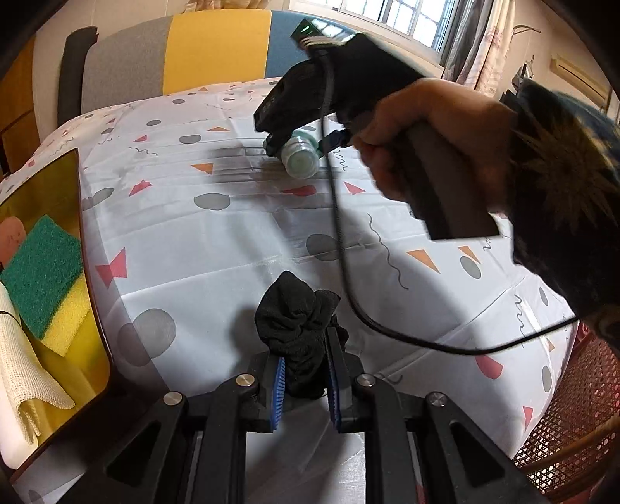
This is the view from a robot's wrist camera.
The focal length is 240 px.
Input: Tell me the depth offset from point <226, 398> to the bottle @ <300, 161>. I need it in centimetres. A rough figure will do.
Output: About 15 centimetres.
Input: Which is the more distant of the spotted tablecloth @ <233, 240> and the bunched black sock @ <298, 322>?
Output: The spotted tablecloth.
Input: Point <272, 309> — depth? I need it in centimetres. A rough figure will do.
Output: About 10 centimetres.
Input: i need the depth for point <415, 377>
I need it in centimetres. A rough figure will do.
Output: About 13 centimetres.
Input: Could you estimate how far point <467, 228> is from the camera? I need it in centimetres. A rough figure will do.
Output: About 9 centimetres.
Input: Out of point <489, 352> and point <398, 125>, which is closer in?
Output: Point <398, 125>.
